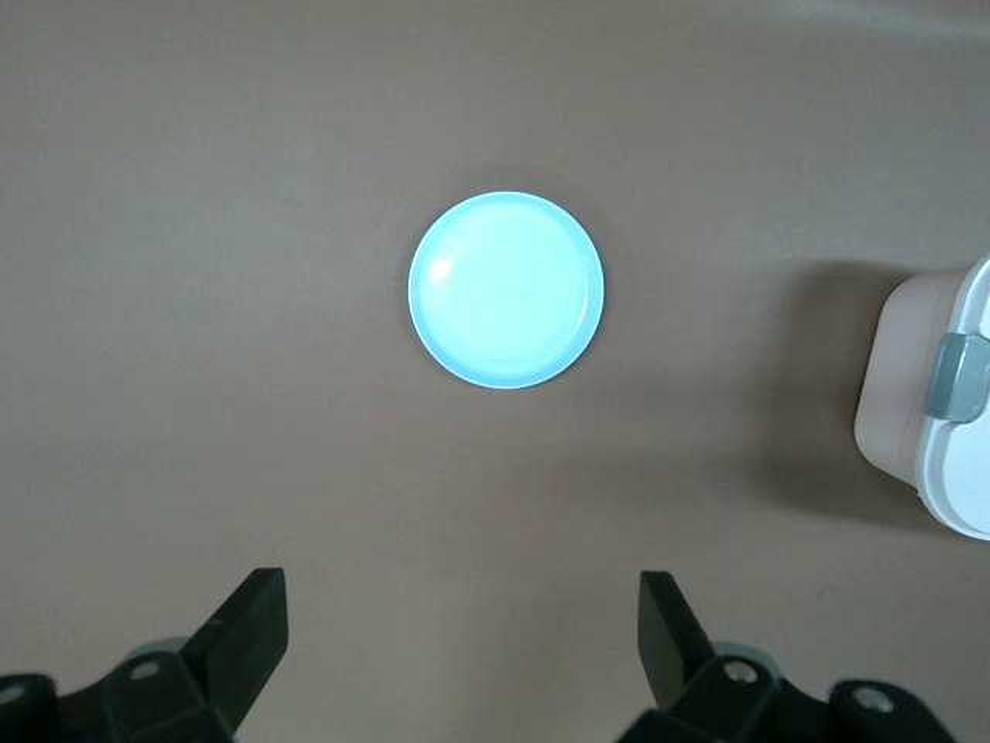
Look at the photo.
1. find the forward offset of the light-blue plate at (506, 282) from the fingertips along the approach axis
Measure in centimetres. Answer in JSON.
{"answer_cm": 43}
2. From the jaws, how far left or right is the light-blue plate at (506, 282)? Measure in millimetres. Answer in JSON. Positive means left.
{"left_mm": -16}
